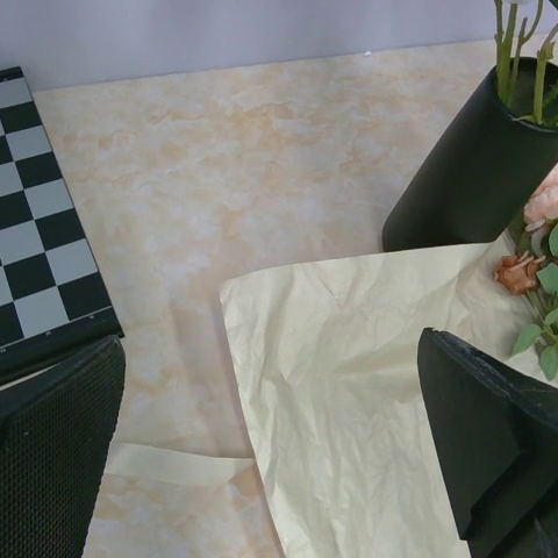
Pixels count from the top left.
What lateral offset separates the paper seen at (326, 319) from the gripper's fingertips? 3.8 centimeters to the right.
